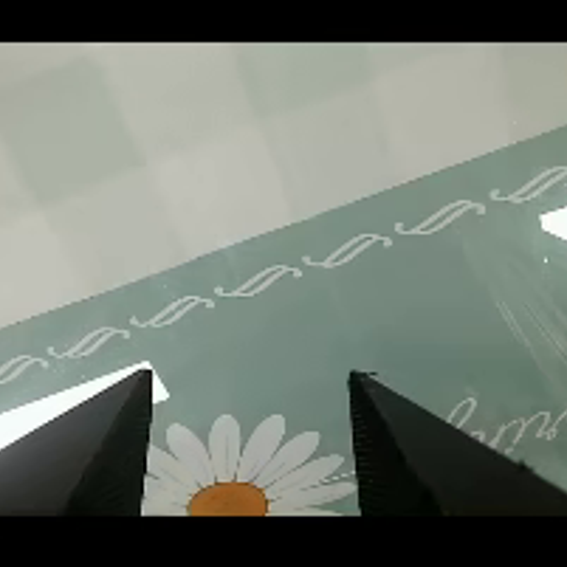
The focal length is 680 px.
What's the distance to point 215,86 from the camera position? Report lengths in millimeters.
214 mm

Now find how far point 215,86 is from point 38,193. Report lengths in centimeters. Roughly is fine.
7 cm

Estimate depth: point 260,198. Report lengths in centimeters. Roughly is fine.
24 cm

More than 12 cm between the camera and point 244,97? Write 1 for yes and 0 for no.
1

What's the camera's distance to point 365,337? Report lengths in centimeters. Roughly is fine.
27 cm

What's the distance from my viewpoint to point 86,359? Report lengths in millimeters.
265 mm

